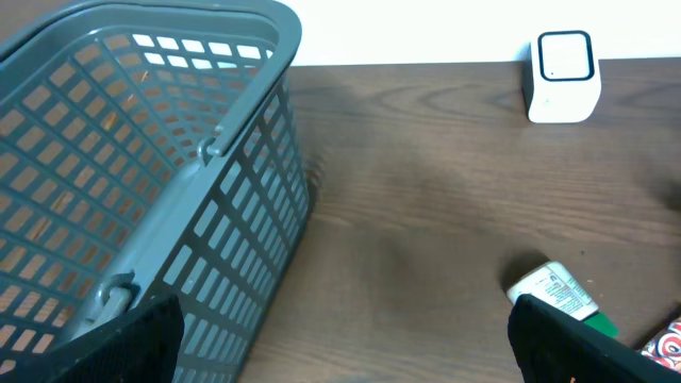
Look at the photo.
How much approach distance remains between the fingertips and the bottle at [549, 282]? About 20.0 centimeters along the axis.
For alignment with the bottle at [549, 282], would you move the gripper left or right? Confirmed: right.
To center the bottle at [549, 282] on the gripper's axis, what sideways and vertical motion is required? It's 20.9 centimeters to the right and 16.2 centimeters down in the gripper's frame.
